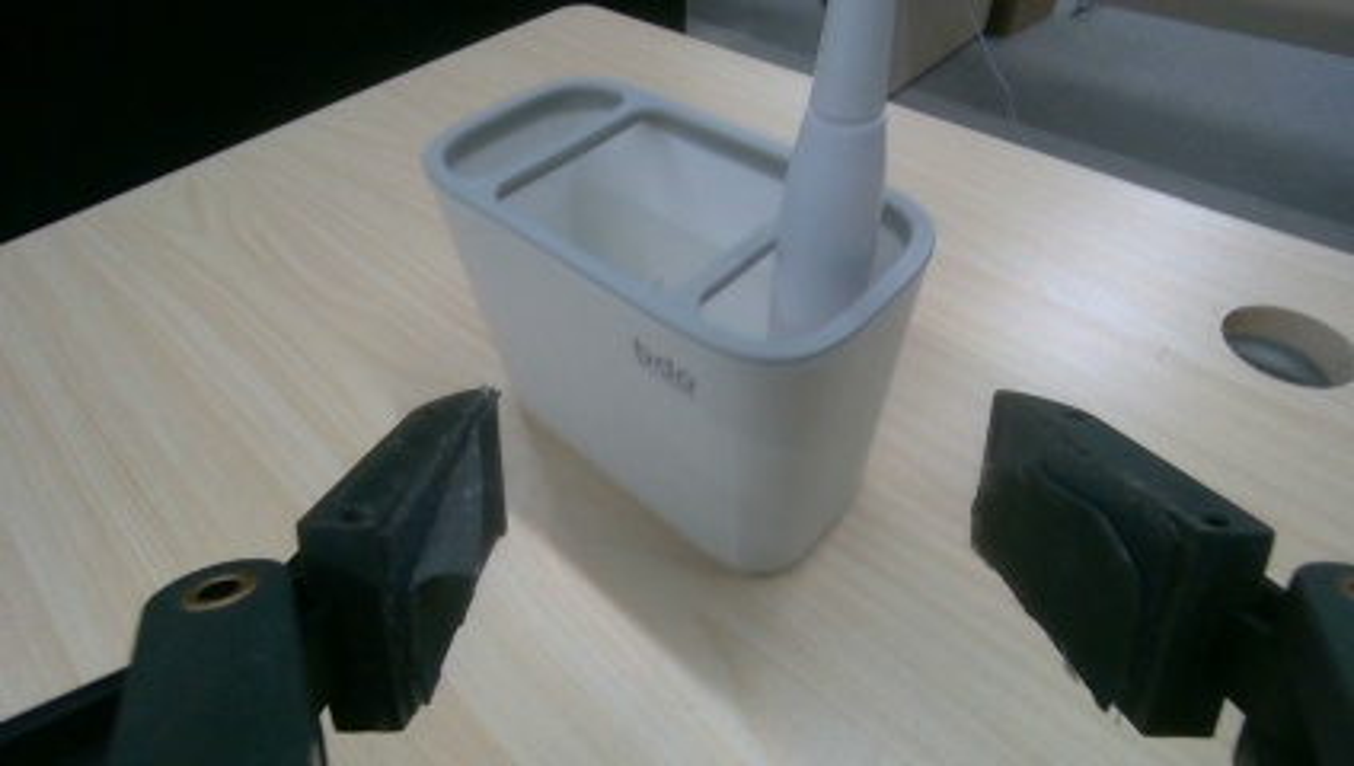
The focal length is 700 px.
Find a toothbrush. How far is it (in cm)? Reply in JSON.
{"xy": [835, 177], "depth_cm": 14.8}
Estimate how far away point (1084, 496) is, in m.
0.077
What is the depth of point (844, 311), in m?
0.174
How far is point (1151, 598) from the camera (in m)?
0.068
